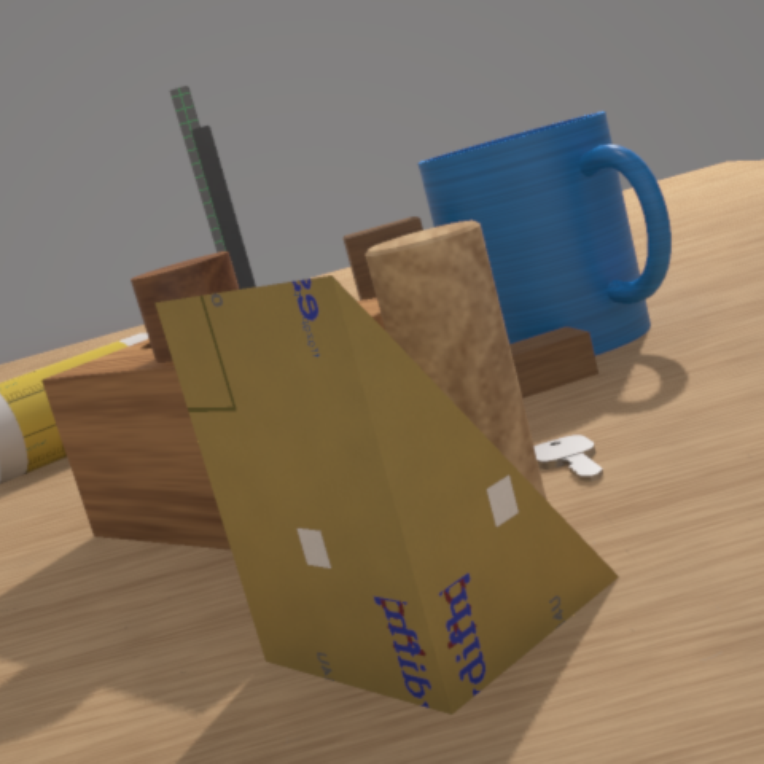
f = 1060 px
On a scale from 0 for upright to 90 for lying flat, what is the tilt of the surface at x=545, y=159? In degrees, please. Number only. 0
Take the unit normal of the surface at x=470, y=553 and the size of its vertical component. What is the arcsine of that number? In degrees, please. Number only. 0
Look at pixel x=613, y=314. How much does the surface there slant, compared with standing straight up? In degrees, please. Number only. 0
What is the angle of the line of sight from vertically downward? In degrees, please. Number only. 78
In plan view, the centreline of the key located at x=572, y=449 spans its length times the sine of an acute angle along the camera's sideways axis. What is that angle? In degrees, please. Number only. 5
